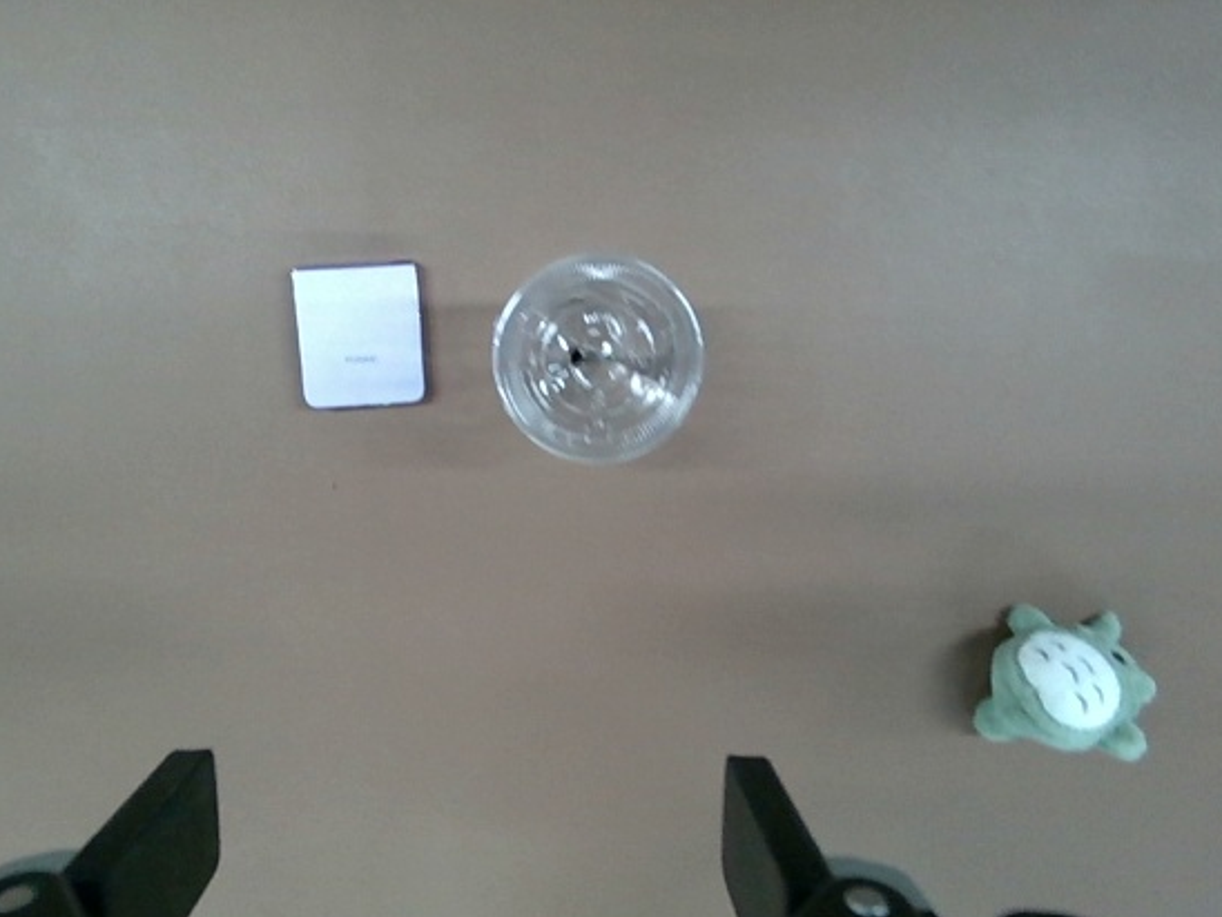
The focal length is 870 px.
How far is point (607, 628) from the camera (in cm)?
58.1
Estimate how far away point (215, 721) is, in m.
0.589
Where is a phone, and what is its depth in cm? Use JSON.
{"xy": [360, 338], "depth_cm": 53.6}
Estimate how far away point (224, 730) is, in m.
0.590
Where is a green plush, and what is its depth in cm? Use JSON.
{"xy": [1064, 686], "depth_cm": 52.9}
